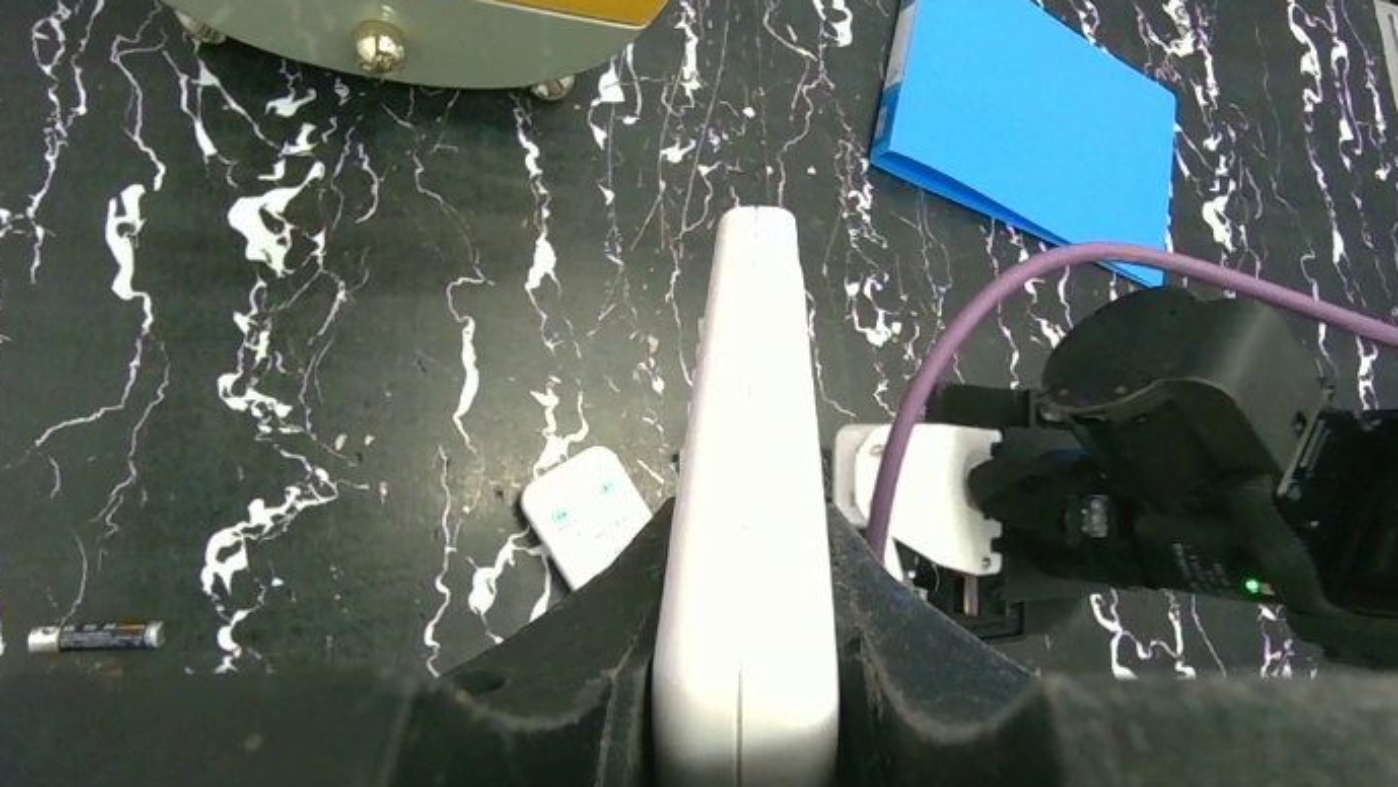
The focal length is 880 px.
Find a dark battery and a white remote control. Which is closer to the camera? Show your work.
Dark battery: at (86, 637), depth ≈ 34.0 cm
White remote control: at (583, 506), depth ≈ 40.5 cm
Depths: 34.0 < 40.5
Closer: dark battery
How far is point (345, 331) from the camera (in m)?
0.402
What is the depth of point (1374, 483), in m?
0.272
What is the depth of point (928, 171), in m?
0.527
